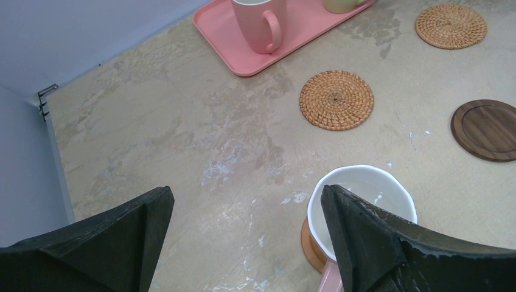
Estimate the width of the woven coaster @ (336, 100): is it above 0.22 m? Yes or no?

No.

The location of the woven coaster @ (336, 100): how do I move the pink tray @ (310, 19) there, using the camera's left/right, up/down and forward/back? (in meters) Roughly is fine.

Right 0.02 m, down 0.16 m, back 0.08 m.

Relative to the photo, should the woven coaster @ (336, 100) be pushed down or up so it arrives at the cup?

Up.

